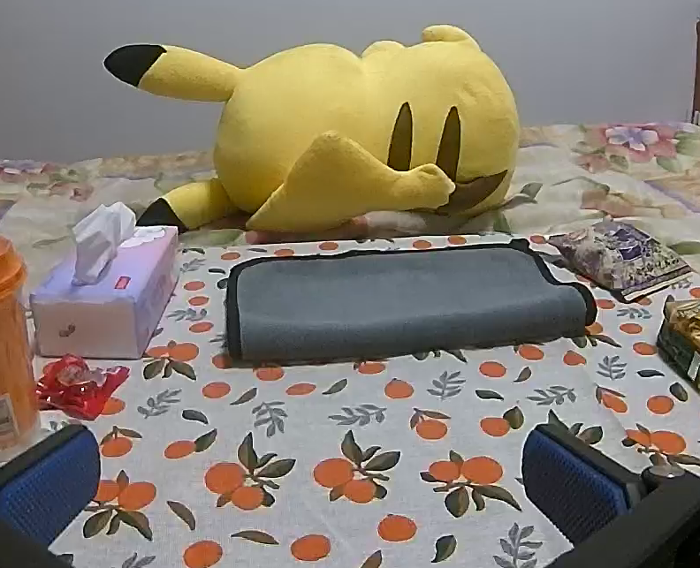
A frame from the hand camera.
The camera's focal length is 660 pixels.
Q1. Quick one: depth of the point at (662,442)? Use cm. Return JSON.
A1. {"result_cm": 40.4}

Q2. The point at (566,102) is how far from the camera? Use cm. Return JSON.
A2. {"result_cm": 192.6}

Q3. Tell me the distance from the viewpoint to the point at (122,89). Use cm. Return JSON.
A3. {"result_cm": 175.8}

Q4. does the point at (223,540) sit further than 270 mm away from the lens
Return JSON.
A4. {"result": true}

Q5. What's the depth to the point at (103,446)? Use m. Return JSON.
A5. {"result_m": 0.406}

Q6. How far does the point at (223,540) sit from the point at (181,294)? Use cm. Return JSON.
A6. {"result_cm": 32.4}

